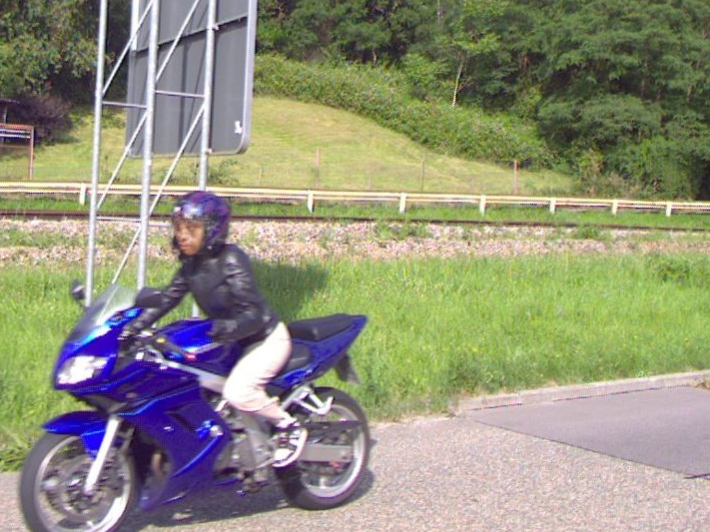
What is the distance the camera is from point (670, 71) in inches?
2274

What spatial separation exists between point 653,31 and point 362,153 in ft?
48.1

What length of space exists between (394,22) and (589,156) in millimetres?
21603

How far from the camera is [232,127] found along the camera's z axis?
726 cm

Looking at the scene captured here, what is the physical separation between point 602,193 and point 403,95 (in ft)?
61.2

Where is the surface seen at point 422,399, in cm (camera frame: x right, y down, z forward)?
(33, 66, 534)

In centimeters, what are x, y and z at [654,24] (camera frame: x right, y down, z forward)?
(1365, -1098, 4987)

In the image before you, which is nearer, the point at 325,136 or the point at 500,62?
the point at 325,136

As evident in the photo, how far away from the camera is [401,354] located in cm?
538

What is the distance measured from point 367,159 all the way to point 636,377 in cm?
3767

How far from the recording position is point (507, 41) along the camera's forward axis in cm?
6012

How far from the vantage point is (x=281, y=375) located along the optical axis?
483 centimetres

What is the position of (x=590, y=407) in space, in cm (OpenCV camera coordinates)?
(178, 106, 839)

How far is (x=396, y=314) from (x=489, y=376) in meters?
3.54

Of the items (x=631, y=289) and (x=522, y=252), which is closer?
(x=631, y=289)

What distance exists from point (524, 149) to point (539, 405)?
4769 cm

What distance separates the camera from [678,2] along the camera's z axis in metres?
54.1

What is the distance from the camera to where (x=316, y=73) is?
5946 cm

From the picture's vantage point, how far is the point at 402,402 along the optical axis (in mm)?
5503

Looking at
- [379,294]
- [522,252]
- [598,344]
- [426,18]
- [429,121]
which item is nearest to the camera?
[379,294]

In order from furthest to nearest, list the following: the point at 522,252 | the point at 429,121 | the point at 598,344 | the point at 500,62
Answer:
the point at 500,62 → the point at 429,121 → the point at 522,252 → the point at 598,344

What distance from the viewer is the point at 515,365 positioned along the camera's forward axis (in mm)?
9335

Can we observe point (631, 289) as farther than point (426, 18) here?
No
